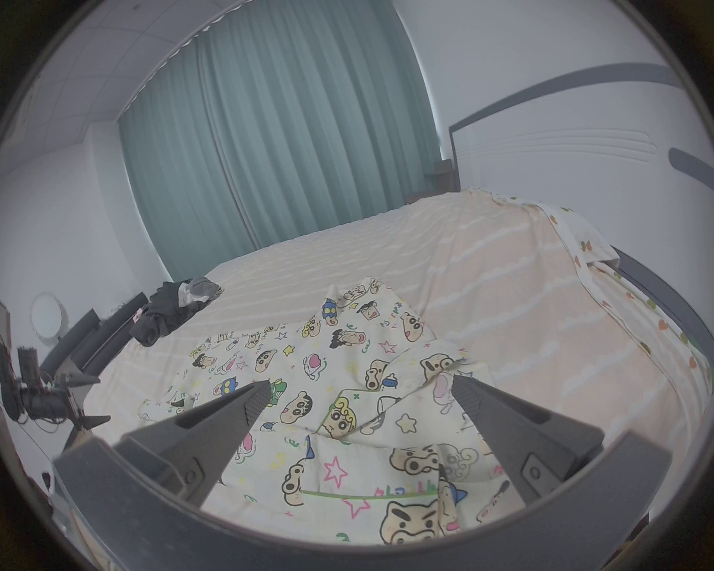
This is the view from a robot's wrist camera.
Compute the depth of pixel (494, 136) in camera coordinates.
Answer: I'd estimate 57.6 centimetres.
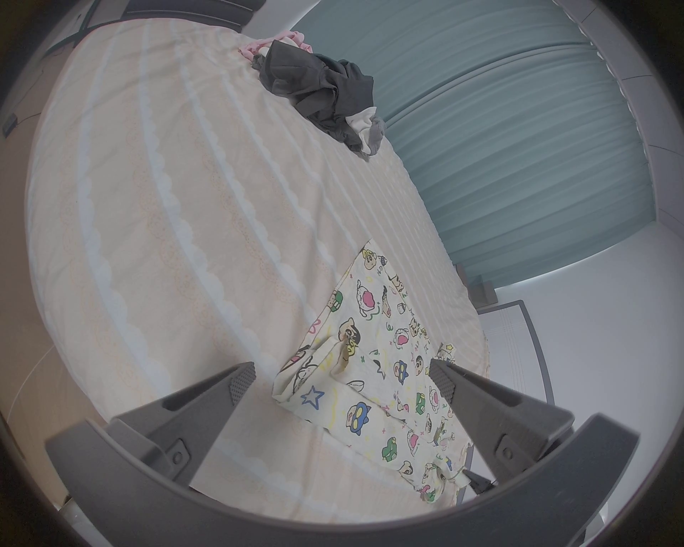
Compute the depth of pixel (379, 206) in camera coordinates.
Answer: I'd estimate 48.4 centimetres.
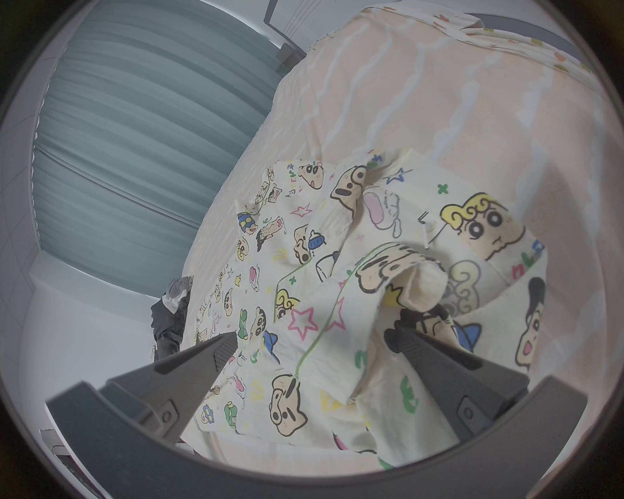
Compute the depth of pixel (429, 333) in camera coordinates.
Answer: I'd estimate 7.1 centimetres.
